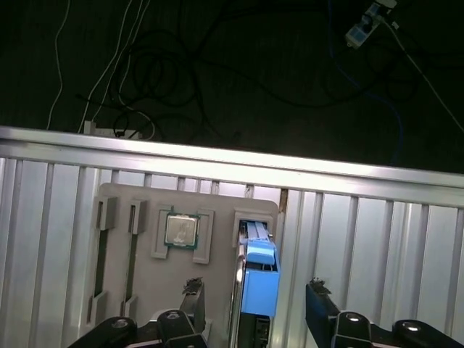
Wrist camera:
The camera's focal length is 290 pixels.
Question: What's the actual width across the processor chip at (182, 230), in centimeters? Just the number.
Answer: 3.5

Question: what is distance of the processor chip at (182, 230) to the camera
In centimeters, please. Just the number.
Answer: 31.3

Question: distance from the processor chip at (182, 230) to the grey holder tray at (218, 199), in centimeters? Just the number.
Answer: 5.2

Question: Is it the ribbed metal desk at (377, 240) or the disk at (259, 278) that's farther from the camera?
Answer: ribbed metal desk

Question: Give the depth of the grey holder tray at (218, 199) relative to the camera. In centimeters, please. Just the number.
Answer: 32.4

